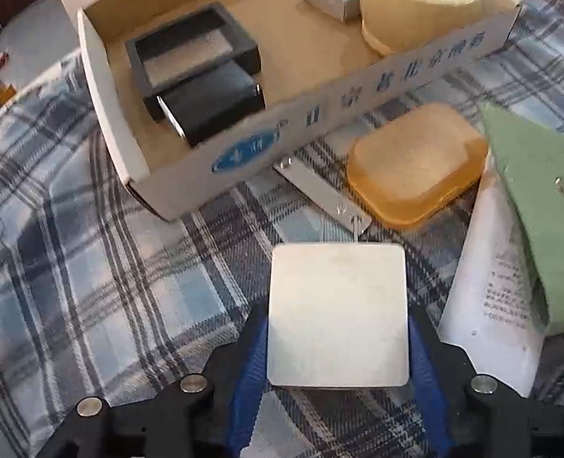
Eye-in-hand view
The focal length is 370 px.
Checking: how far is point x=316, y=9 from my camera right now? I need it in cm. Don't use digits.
twenty-two centimetres
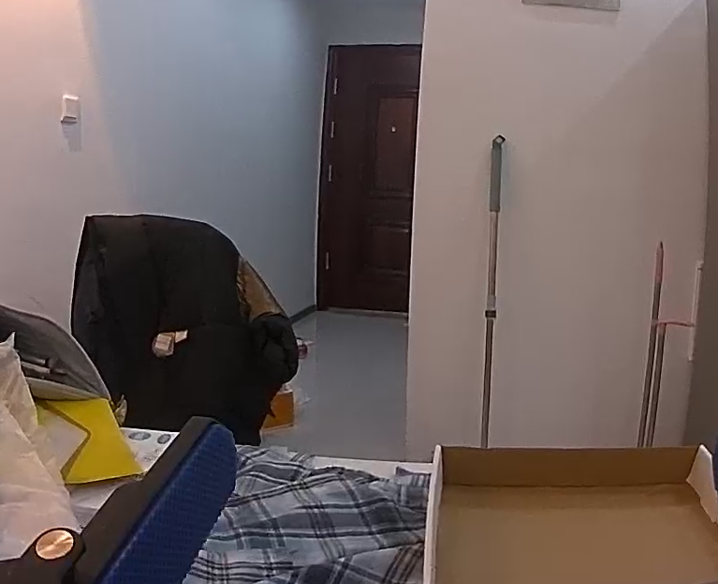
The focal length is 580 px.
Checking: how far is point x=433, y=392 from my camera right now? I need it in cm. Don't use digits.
one hundred eighty-seven centimetres
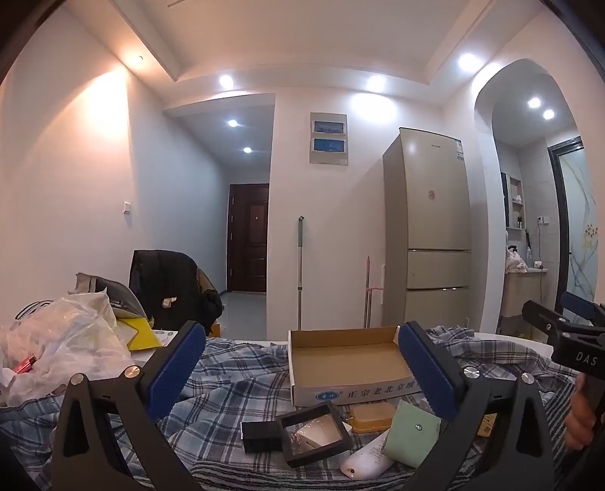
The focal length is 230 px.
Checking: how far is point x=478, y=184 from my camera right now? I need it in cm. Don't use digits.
one hundred forty-two centimetres
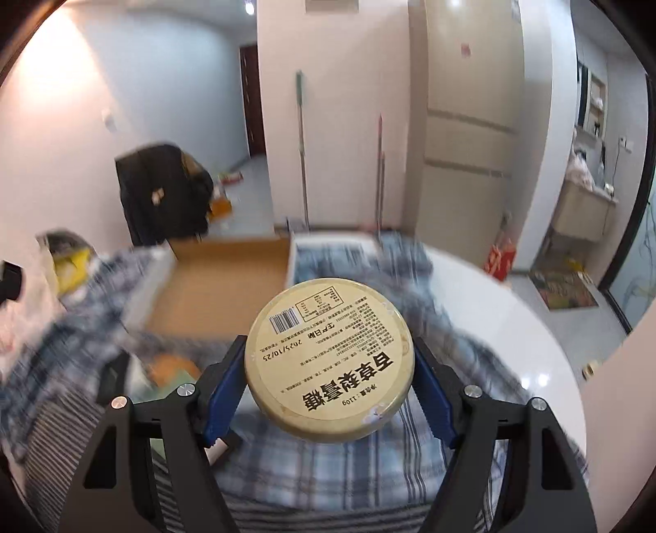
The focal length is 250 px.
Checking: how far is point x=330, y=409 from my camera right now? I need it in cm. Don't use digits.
eight centimetres
